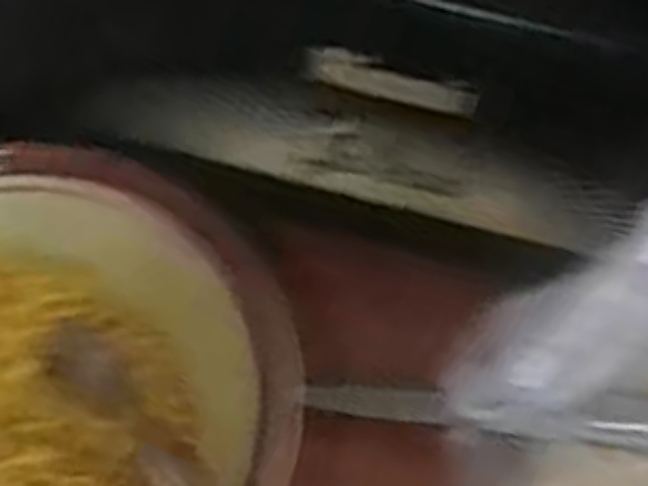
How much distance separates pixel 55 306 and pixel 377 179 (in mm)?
117

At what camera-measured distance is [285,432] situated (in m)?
0.366

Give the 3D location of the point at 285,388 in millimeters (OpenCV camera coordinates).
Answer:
(-12, 44, 369)

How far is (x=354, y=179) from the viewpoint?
1.388 ft

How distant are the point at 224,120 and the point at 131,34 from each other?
0.230 m

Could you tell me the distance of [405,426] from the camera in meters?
0.404

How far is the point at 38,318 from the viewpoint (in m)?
0.409

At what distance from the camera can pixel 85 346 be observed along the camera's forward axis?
1.342 ft

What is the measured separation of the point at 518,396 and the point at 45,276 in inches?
6.39

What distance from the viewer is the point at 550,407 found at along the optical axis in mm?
376

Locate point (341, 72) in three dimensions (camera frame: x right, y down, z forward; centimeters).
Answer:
(0.6, -5.4, 40.2)

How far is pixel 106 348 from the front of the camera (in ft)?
1.344

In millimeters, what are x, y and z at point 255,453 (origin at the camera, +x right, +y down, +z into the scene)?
(-21, 64, 368)

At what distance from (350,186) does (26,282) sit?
0.114m

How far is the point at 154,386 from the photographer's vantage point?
405mm

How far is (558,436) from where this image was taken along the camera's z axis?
1.246 feet
